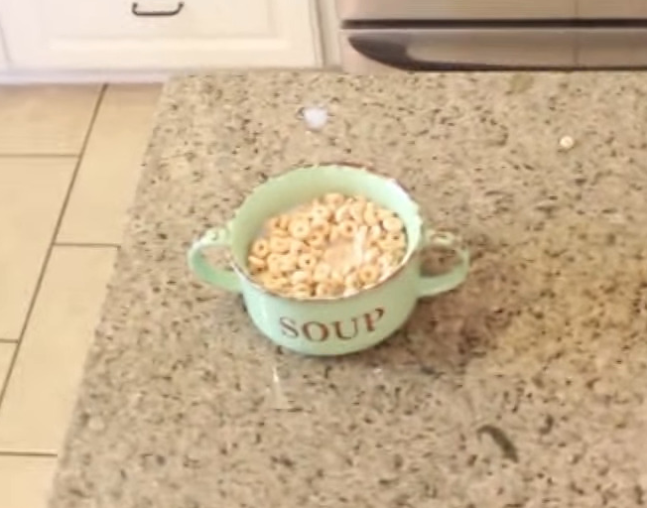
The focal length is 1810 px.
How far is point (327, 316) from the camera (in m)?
1.20
